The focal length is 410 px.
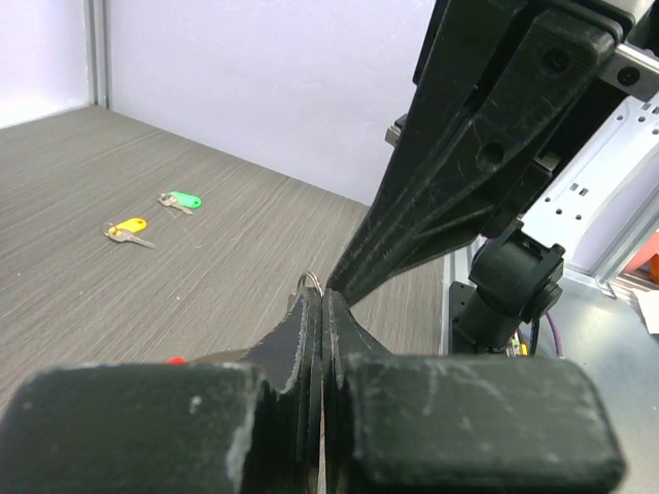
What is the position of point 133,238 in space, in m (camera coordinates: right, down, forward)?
(-0.235, -0.013, 0.479)

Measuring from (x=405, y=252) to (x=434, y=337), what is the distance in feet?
1.148

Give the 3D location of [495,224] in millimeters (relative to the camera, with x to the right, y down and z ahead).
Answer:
(76, -11, 186)

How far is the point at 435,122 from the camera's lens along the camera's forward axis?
0.459 feet

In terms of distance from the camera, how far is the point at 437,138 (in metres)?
0.141

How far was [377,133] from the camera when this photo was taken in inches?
27.34

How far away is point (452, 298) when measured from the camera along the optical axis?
21.44 inches

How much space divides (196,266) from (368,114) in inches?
15.51

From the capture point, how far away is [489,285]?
425mm

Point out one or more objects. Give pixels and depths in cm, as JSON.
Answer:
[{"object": "table", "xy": [237, 258], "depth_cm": 50.4}]

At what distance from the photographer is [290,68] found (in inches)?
26.80

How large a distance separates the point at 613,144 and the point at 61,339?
1.808 feet

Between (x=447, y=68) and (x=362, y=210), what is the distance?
1.893 feet

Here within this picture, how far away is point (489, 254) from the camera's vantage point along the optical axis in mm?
422

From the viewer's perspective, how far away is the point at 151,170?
0.623m

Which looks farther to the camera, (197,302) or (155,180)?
(155,180)

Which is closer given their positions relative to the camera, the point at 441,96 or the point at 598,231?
the point at 441,96

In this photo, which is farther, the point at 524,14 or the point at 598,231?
the point at 598,231
